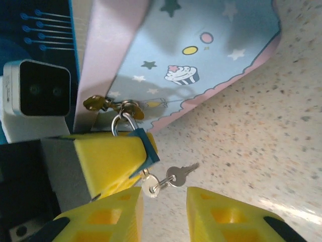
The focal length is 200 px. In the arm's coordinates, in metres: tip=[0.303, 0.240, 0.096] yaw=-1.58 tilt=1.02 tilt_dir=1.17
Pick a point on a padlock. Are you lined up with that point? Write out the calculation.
Padlock: at (146, 146)
Spot straight below the gripper: (265, 161)
Error right in the image ≈ -0.031 m
Error up in the image ≈ 0.017 m
Image right, in the arm's axes = (cos(yaw), sin(yaw)) = (cos(-1.58), sin(-1.58)) = (-0.009, -1.000)
Image up, in the arm's axes = (-sin(yaw), cos(yaw)) = (1.000, -0.009)
Move = error right × image right + error up × image up = -0.031 × (-0.009, -1.000) + 0.017 × (1.000, -0.009) = (0.017, 0.031) m
New position = tip + move = (0.303, 0.240) + (0.017, 0.031) = (0.320, 0.271) m
Distance to move = √(0.017² + 0.031²) = 0.035 m
Lined up (within 0.02 m)? 0.035 ≥ 0.02, so no
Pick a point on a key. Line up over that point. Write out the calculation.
Key: at (149, 185)
Spot straight below the gripper: (265, 161)
Error right in the image ≈ -0.030 m
Error up in the image ≈ -0.007 m
Image right, in the arm's axes = (cos(yaw), sin(yaw)) = (cos(-1.58), sin(-1.58)) = (-0.009, -1.000)
Image up, in the arm's axes = (-sin(yaw), cos(yaw)) = (1.000, -0.009)
Move = error right × image right + error up × image up = -0.030 × (-0.009, -1.000) + (-0.007) × (1.000, -0.009) = (-0.007, 0.030) m
New position = tip + move = (0.303, 0.240) + (-0.007, 0.030) = (0.296, 0.270) m
Distance to move = √((-0.007)² + 0.030²) = 0.031 m
Lined up before the move (within 0.02 m)? 0.031 ≥ 0.02, so no
